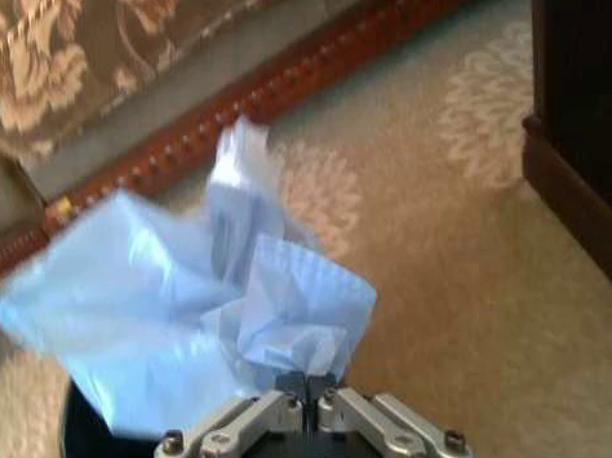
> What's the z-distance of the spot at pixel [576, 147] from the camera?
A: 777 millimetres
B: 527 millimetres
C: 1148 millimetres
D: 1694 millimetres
B
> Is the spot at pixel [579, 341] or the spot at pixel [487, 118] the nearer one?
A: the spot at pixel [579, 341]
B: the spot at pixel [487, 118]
A
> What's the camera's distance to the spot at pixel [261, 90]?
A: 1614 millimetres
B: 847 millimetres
B
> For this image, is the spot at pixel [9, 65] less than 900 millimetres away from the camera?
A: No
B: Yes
B
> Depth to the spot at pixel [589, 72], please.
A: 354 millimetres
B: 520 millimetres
B
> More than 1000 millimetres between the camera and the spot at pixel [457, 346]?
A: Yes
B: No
B
